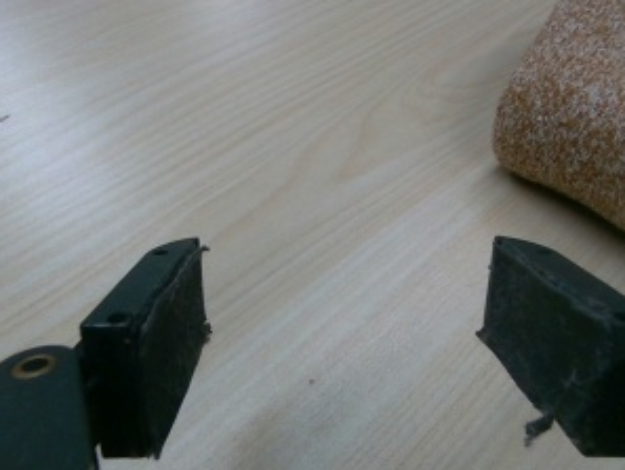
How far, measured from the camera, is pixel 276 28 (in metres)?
0.284

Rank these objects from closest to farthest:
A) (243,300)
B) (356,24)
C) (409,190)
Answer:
1. (243,300)
2. (409,190)
3. (356,24)

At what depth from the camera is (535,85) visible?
6.88 inches

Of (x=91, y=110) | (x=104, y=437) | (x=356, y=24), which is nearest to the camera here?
(x=104, y=437)

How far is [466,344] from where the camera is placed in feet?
0.494

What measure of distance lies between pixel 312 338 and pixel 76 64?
0.720ft

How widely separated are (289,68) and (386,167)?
9.3 cm

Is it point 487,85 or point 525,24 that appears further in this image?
point 525,24

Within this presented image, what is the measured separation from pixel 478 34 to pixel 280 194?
0.177 m

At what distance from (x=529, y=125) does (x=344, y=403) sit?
4.93 inches

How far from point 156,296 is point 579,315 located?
0.068m

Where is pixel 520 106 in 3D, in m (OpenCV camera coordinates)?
(0.081, -0.050, 0.178)

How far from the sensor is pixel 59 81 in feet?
0.824

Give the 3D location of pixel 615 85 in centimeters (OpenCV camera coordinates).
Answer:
(10.7, -5.3, 16.1)

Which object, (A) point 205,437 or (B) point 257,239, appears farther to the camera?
(B) point 257,239

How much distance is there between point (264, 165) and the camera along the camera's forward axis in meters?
0.205

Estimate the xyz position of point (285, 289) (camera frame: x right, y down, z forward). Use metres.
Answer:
(-0.010, 0.020, 0.164)

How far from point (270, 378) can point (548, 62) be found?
0.156m

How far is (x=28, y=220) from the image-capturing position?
0.186 m

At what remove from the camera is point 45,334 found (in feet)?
0.501

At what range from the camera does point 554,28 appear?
0.597ft

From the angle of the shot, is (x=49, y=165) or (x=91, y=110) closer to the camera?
(x=49, y=165)

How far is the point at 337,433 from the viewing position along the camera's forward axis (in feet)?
0.436
